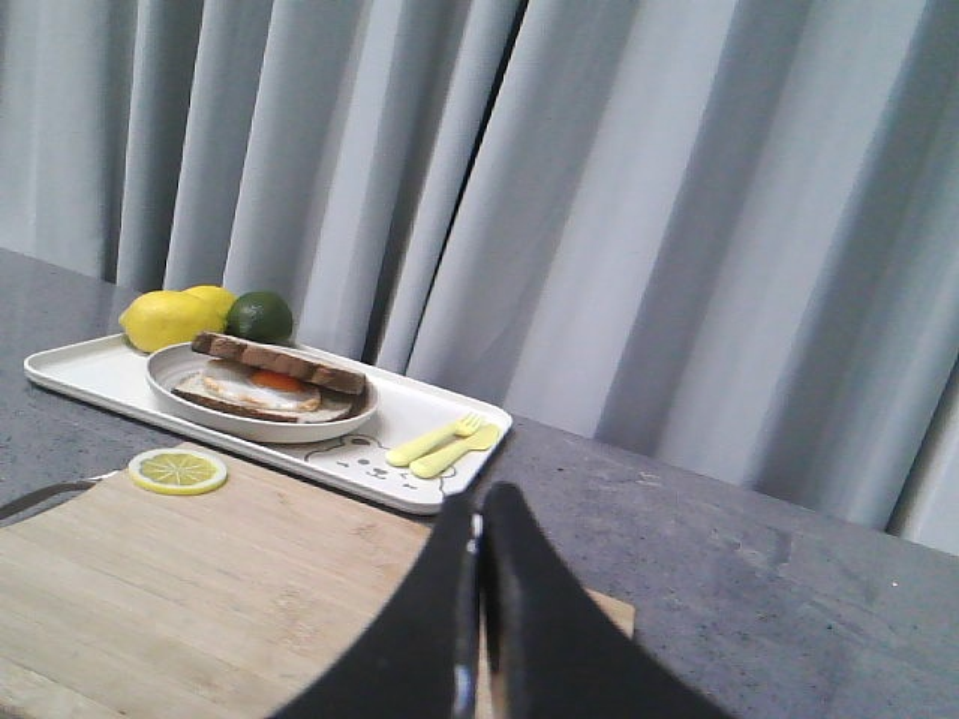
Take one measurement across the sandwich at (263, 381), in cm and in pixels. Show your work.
Physical size ≈ 13.9 cm
Edges: (202, 369), (363, 402)
Size in the image = sqrt((363 - 202)^2 + (402 - 369)^2) = 164 px
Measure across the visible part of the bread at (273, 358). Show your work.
Physical size ≈ 14.2 cm
Edges: (197, 337), (364, 384)
Size in the image = sqrt((364 - 197)^2 + (384 - 337)^2) = 173 px
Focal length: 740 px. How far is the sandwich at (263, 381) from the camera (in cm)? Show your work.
Distance from the camera = focal length * physical size / size in the image = 740 * 13.9 / 164 = 62.7 cm
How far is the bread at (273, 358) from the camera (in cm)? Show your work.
Distance from the camera = focal length * physical size / size in the image = 740 * 14.2 / 173 = 60.7 cm
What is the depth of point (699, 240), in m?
0.773
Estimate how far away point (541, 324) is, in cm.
85.1
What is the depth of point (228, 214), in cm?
91.3
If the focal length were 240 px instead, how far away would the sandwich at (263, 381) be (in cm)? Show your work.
Distance from the camera = focal length * physical size / size in the image = 240 * 13.9 / 164 = 20.3 cm
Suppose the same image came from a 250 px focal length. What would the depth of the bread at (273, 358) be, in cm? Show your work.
Distance from the camera = focal length * physical size / size in the image = 250 * 14.2 / 173 = 20.5 cm
